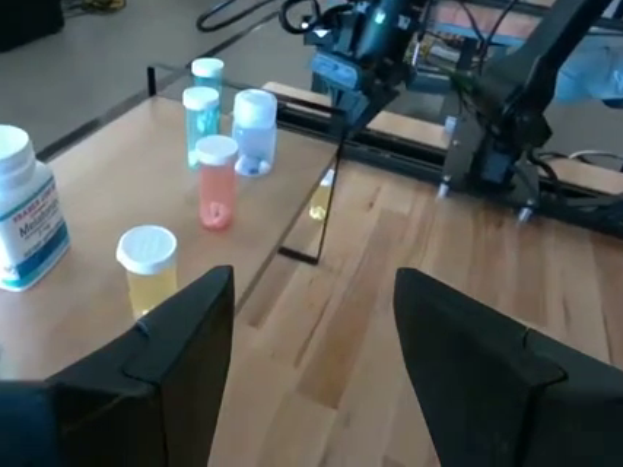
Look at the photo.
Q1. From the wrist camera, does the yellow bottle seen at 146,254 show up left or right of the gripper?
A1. Left.

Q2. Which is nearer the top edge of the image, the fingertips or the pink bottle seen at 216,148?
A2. The pink bottle seen at 216,148.

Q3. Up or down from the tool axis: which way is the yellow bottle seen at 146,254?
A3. Down.

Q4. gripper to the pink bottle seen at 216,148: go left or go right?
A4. Left.

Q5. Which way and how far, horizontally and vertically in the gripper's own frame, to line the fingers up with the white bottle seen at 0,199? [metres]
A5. Left by 0.150 m, down by 0.020 m.

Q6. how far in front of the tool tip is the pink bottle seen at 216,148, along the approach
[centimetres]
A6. About 19.3 cm.

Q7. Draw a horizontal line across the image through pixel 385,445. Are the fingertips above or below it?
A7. Above.

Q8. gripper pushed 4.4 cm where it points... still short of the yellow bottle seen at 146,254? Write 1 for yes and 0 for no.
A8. 1

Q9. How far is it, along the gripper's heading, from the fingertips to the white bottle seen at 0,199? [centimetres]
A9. About 12.5 cm.

